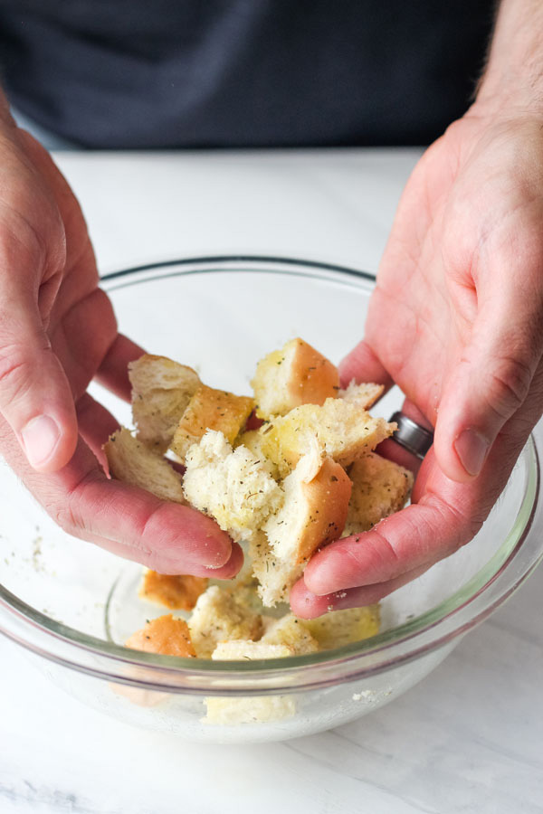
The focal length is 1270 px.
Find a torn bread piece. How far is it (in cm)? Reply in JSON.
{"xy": [300, 525], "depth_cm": 35.2}
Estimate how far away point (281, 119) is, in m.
0.571
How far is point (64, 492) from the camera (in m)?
0.350
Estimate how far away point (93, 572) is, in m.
0.434
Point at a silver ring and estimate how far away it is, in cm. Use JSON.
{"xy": [412, 435], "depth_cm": 43.3}
